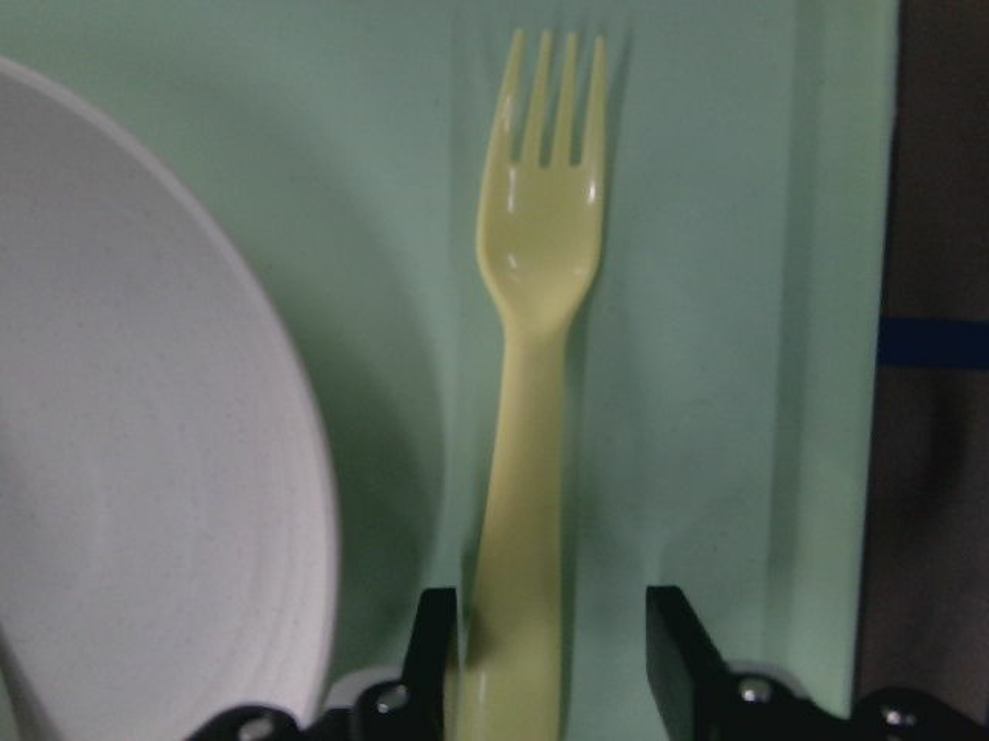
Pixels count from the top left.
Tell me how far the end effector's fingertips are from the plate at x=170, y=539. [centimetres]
Roughly 8.9cm.
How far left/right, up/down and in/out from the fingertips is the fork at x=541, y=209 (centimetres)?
Left by 0.3cm / up by 9.3cm / forward by 0.3cm.
